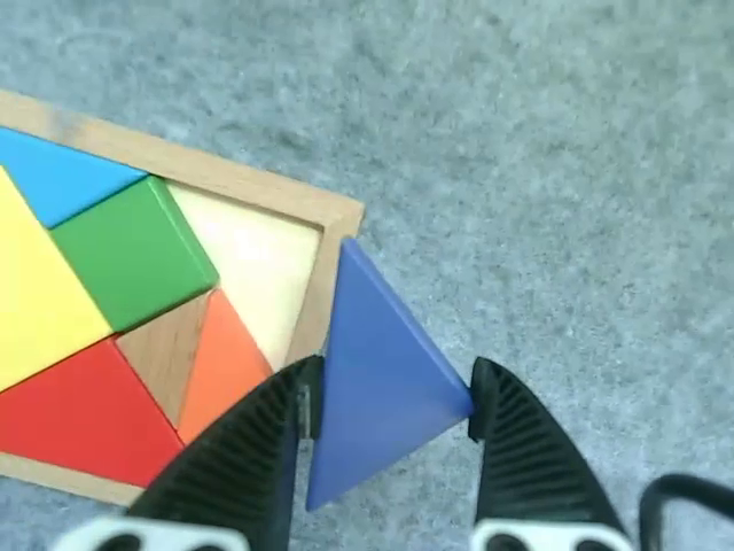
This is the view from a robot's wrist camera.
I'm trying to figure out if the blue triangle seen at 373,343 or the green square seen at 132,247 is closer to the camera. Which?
The blue triangle
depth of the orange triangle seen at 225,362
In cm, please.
16.1 centimeters
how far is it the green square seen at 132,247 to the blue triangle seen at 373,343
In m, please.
0.087 meters
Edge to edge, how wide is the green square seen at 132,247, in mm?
36 millimeters
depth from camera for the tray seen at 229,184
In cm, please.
15.0 centimeters
